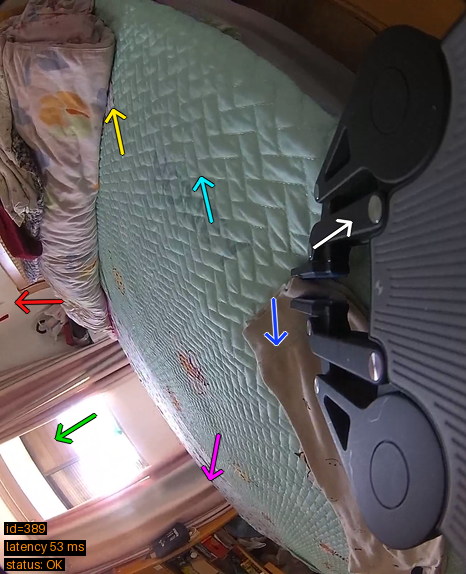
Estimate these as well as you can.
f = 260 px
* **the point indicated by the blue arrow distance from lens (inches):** 7.1
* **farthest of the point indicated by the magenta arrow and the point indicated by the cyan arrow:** point indicated by the magenta arrow
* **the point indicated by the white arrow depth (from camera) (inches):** 2.7
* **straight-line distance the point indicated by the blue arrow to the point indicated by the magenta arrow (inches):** 65.8
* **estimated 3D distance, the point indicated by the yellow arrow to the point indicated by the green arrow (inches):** 136.7
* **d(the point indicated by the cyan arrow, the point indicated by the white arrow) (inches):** 5.8
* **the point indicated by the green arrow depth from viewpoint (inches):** 90.9
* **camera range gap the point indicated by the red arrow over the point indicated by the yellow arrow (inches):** 55.1
